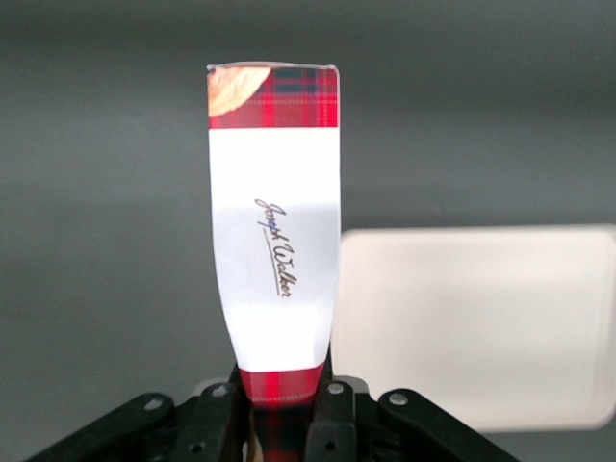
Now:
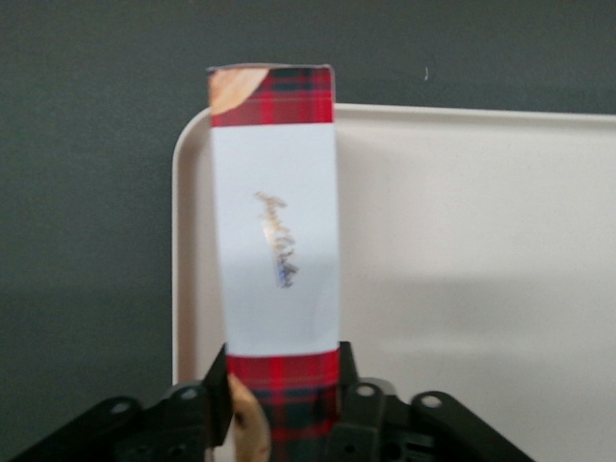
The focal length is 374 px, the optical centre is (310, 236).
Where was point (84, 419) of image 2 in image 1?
on the gripper
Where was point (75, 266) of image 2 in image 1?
hidden
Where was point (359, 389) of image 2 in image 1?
on the gripper
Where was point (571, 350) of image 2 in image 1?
[508, 348]
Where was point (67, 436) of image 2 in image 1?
on the gripper
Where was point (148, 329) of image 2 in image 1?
hidden
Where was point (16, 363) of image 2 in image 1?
hidden
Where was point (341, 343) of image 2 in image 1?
on the gripper
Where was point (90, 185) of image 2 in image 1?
hidden
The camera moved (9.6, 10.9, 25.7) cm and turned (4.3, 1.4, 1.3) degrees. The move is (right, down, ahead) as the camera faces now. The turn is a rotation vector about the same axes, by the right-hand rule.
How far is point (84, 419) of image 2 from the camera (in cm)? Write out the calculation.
In image 1: it moves with the camera, so can't triangulate
Depth by eye ≈ 10.3 cm
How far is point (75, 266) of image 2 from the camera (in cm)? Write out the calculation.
In image 1: hidden, so can't triangulate
Depth by eye ≈ 19.4 cm
